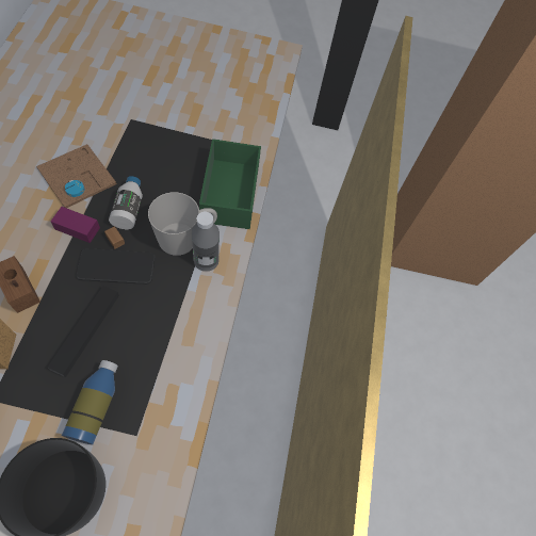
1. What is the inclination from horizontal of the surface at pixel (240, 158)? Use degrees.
89 degrees
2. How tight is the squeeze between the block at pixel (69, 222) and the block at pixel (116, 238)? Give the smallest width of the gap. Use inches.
0.9 inches
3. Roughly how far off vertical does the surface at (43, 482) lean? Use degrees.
90 degrees
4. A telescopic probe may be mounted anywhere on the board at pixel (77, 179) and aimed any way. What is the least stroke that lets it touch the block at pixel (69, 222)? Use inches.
0.6 inches
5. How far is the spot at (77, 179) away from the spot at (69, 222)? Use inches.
5.1 inches
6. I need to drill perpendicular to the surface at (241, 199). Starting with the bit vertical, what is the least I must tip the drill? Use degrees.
0 degrees
